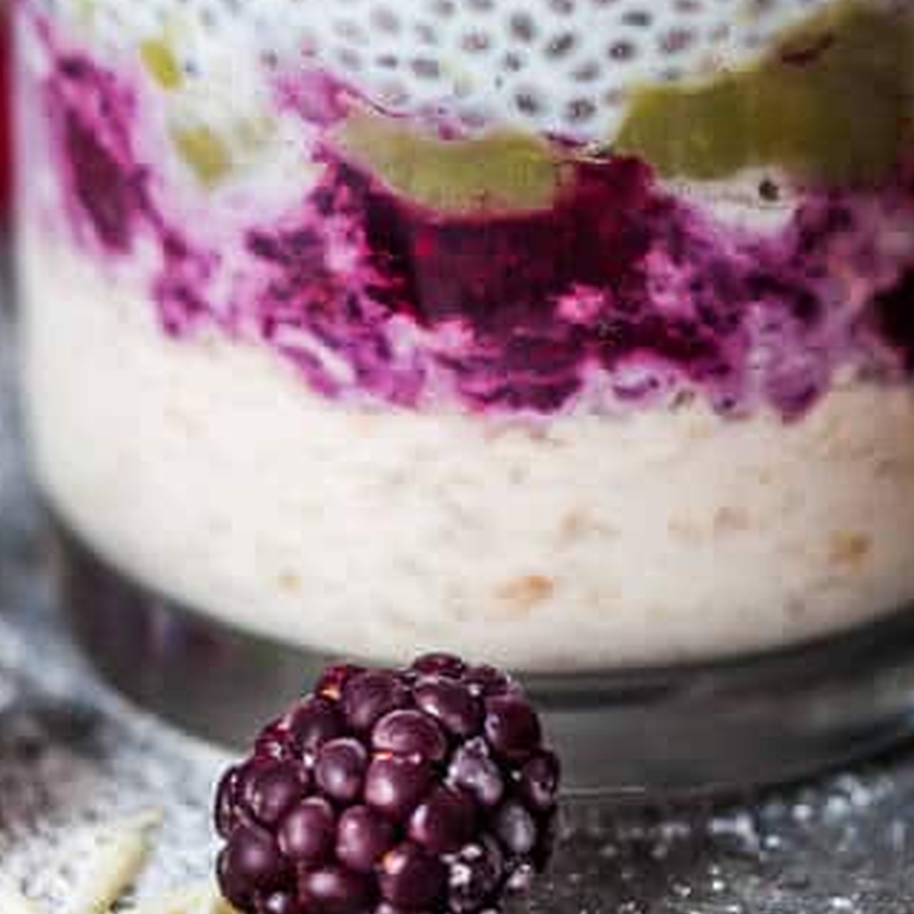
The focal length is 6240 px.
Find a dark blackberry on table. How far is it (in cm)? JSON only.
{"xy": [391, 812], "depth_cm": 37.2}
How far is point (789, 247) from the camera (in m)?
0.385
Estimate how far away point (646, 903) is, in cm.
39.2
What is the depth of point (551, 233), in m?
0.381
